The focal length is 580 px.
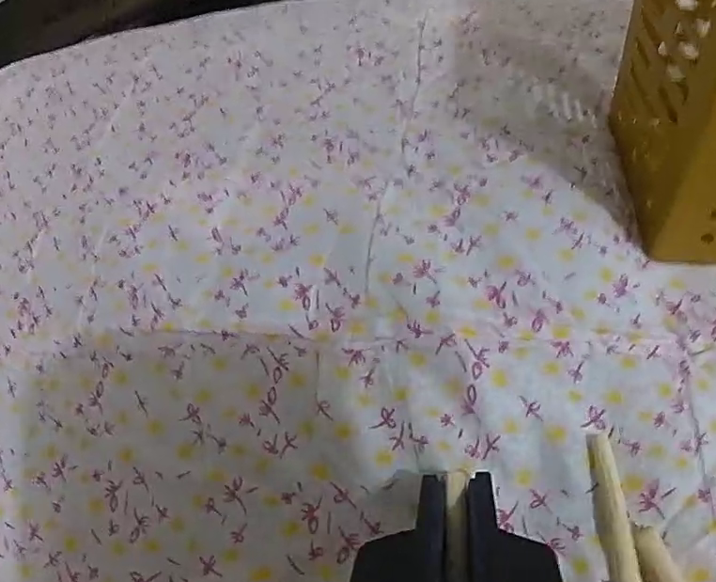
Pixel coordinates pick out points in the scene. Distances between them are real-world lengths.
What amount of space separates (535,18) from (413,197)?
0.450 ft

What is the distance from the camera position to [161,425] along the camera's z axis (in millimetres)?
151

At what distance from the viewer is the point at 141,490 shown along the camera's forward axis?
0.461ft

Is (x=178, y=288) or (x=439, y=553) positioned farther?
(x=178, y=288)

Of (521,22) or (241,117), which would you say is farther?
(521,22)

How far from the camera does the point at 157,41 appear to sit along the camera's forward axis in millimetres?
285

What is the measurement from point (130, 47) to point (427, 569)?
0.307 m

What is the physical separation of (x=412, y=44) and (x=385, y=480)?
0.620ft

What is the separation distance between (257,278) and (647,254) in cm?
11.8

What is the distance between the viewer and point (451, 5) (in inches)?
10.35

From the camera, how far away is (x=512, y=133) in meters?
0.196

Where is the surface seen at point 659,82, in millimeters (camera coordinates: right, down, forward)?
(86, -65, 149)

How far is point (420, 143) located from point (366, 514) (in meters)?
0.126

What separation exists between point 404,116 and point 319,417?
0.390 ft

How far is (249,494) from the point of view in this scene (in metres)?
0.136

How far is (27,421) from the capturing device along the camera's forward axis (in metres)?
0.158

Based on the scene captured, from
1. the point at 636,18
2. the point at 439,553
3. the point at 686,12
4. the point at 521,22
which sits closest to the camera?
the point at 439,553

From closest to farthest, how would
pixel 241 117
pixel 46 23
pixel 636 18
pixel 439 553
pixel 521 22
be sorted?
pixel 439 553
pixel 636 18
pixel 241 117
pixel 521 22
pixel 46 23

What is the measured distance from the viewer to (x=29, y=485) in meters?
0.145

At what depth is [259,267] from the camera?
0.176m

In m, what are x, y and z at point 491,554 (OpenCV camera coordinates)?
(0.021, 0.043, 0.086)

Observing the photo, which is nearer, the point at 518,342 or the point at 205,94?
the point at 518,342

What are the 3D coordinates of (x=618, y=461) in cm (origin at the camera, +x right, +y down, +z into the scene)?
(6.3, 4.1, 12.6)
